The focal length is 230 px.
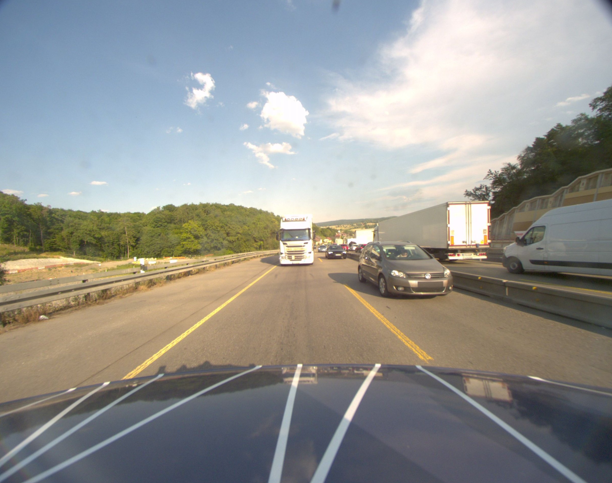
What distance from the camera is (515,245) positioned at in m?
10.4

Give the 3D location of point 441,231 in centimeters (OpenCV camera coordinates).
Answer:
(876, -65, 1531)

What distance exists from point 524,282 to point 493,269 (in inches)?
177

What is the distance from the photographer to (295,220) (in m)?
16.6

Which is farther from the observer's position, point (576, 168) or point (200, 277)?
point (576, 168)

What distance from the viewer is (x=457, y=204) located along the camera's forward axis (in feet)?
47.8

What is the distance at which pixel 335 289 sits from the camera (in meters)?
8.36

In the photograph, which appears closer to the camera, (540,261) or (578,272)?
(578,272)

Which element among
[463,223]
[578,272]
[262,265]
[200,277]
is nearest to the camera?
[578,272]

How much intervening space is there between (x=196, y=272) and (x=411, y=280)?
12.7 meters

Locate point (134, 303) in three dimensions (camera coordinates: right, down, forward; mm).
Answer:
(-5470, 1960, 7101)

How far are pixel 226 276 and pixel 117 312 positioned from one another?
6.55 metres

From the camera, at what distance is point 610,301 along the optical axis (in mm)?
6093

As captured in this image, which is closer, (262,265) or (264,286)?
(264,286)

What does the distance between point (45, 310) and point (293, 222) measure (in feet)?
41.8

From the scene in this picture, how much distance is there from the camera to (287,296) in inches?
298

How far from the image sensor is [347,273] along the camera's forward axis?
40.7 feet

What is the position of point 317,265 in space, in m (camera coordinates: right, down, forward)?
(0.83, 1.85, 17.47)

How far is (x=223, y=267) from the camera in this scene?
57.5ft

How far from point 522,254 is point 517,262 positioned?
50 cm

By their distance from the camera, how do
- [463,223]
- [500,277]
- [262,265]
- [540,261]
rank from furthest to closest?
1. [262,265]
2. [463,223]
3. [500,277]
4. [540,261]

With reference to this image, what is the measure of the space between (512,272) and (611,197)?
5126 centimetres

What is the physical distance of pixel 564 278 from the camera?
31.0 feet
